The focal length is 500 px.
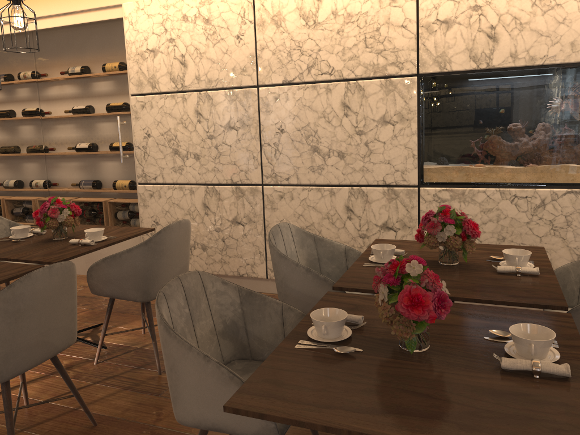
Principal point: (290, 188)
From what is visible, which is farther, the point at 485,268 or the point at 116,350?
the point at 116,350

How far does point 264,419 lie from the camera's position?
123 cm

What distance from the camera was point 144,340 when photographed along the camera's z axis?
3.40 metres

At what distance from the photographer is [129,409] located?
8.42ft

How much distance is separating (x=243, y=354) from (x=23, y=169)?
4069 mm

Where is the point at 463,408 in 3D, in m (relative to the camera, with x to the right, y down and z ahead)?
(0.42, 0.54, 1.22)

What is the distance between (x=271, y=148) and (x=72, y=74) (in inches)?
84.6

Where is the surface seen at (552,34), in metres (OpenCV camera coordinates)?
(1.67, -0.98, 3.19)

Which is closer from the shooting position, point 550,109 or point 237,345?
point 237,345

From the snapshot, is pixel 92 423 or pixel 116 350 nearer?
pixel 92 423

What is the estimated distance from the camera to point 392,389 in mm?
1317

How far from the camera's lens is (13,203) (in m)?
5.24

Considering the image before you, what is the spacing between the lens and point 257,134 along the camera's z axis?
4.04 meters

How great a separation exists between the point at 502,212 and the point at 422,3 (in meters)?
1.54

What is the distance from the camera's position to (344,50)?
3.69 meters

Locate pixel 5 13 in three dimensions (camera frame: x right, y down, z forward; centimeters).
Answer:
(-277, -170, 489)

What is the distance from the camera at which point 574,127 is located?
10.6ft

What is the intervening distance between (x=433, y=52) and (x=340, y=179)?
1.12m

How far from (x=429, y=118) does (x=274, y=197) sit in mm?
1352

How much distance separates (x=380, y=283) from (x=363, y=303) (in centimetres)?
40

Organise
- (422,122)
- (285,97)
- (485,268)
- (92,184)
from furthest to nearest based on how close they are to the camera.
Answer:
1. (92,184)
2. (285,97)
3. (422,122)
4. (485,268)

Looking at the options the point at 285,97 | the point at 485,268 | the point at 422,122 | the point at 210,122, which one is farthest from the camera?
the point at 210,122

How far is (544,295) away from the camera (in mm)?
1945
